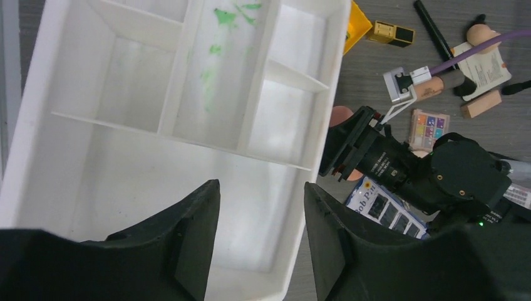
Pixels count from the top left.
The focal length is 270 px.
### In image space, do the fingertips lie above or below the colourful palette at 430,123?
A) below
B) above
A

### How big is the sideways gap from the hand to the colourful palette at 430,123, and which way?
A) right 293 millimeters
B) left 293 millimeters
A

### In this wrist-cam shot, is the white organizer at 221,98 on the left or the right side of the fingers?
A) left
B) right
A

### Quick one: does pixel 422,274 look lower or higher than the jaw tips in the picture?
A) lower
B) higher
A

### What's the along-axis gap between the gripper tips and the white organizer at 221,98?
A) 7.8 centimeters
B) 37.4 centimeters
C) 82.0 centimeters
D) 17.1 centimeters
A

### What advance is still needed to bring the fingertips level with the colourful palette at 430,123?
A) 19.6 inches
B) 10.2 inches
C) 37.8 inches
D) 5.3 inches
B

